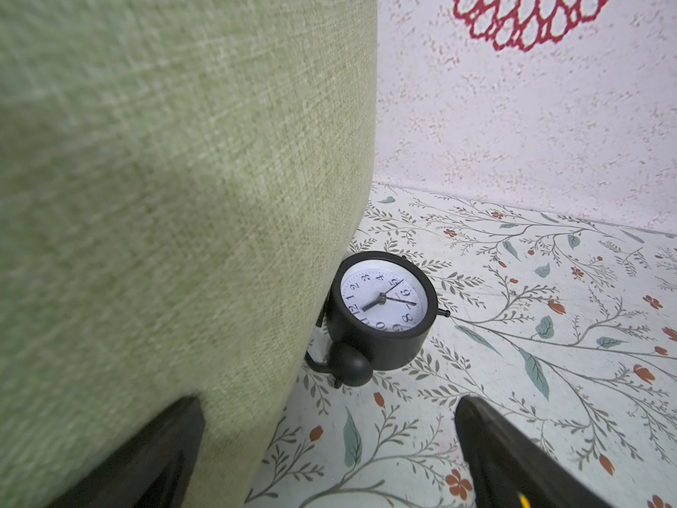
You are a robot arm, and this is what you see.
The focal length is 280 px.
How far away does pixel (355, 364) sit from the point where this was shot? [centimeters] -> Roughly 20 cm.
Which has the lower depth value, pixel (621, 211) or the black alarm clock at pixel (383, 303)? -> The black alarm clock at pixel (383, 303).
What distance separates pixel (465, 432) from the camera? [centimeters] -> Roughly 9 cm.
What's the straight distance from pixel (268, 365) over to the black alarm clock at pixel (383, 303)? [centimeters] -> Roughly 13 cm.
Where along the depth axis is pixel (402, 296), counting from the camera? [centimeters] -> Roughly 24 cm.
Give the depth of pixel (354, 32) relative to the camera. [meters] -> Roughly 0.15 m.
